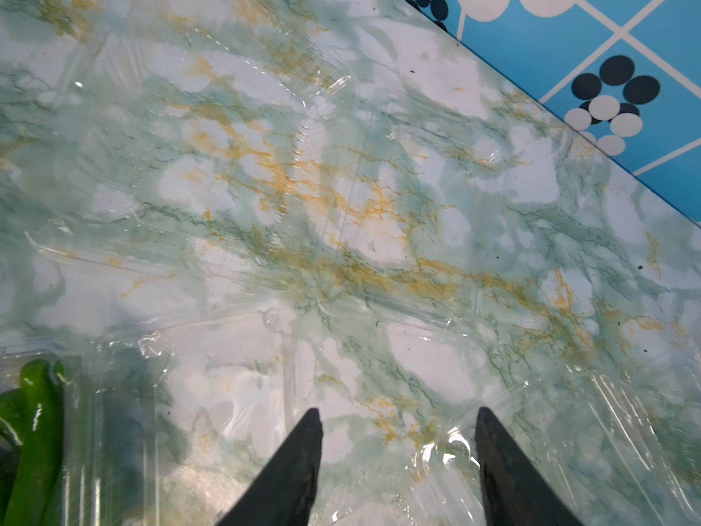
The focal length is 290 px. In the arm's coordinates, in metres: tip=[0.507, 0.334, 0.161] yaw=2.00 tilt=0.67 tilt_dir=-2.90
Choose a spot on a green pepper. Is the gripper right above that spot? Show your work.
Green pepper: at (39, 464)
Spot straight below the gripper: (362, 364)
Gap right in the picture ≈ -0.200 m
Gap up in the picture ≈ -0.050 m
Picture right, in the arm's axes = (cos(yaw), sin(yaw)) = (cos(2.00), sin(2.00)) = (-0.416, 0.909)
Picture up, in the arm's axes = (-sin(yaw), cos(yaw)) = (-0.909, -0.416)
Move = gap right · picture right + gap up · picture up = -0.200 · (-0.416, 0.909) + (-0.050) · (-0.909, -0.416) = (0.129, -0.161) m
Target = tip + move = (0.507, 0.334) + (0.129, -0.161) = (0.636, 0.173) m
Distance to move = √(0.129² + (-0.161)²) = 0.206 m
Lined up (within 0.02 m)? 0.206 ≥ 0.02, so no
